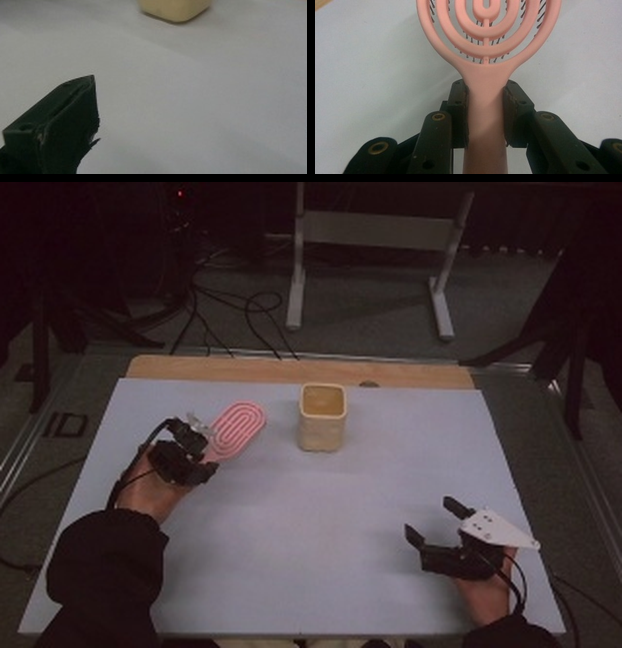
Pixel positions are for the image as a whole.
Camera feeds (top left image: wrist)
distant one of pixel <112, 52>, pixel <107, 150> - Pixel <112, 52>
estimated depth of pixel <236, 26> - 29.9 cm
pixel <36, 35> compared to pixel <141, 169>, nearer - Pixel <141, 169>
